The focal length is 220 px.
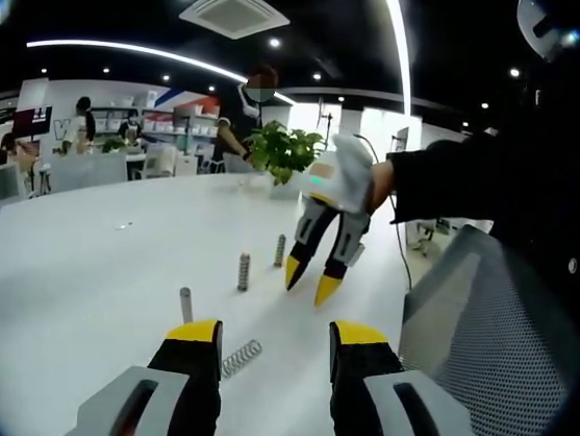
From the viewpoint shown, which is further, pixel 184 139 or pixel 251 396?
pixel 184 139

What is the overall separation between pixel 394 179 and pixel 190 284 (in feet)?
1.069

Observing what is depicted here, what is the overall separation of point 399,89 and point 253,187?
4.294 m

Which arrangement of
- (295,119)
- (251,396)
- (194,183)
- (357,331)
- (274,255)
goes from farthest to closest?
(295,119) → (194,183) → (274,255) → (251,396) → (357,331)

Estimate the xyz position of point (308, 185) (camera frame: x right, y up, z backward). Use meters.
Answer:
(0.019, 0.034, -0.223)

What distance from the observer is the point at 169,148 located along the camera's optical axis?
2.498m

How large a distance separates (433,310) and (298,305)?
0.212m

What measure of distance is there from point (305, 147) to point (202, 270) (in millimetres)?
646

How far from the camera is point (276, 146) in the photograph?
33.16 inches

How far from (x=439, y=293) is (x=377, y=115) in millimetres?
5188

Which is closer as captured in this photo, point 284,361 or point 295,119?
point 284,361

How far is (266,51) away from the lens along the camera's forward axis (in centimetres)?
323.8

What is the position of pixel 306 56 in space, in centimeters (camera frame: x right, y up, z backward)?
(34.0, 299.7, -330.2)

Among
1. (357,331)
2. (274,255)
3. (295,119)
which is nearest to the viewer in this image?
(357,331)

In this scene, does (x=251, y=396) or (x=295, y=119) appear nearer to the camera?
(x=251, y=396)

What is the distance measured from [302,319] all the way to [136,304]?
21.9 cm

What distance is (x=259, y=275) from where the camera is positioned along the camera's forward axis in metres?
0.350

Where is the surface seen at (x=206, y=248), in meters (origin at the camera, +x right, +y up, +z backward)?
(-0.161, -0.060, -0.403)

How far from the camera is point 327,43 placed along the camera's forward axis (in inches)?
107.20

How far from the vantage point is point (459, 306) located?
8.47 inches

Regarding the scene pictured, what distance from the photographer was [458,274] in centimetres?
25.6

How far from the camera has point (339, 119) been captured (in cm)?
492.7

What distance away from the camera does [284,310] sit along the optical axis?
27.6 cm
